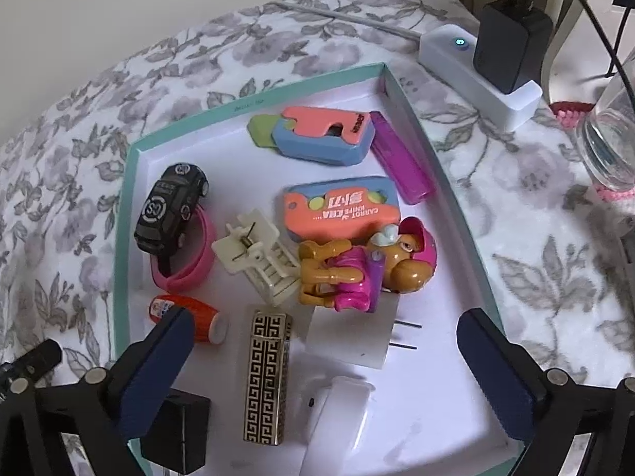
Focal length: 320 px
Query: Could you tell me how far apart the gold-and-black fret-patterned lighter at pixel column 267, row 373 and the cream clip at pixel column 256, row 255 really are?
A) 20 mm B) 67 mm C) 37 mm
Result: B
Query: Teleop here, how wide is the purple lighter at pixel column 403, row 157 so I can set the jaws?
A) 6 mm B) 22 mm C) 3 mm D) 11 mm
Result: B
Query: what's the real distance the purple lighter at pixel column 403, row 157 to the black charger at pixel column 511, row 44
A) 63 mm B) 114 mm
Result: B
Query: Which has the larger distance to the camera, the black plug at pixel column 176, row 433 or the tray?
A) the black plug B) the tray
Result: B
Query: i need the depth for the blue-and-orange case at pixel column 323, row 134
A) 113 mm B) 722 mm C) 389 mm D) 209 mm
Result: D
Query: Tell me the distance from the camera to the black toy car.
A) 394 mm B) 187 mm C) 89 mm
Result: B
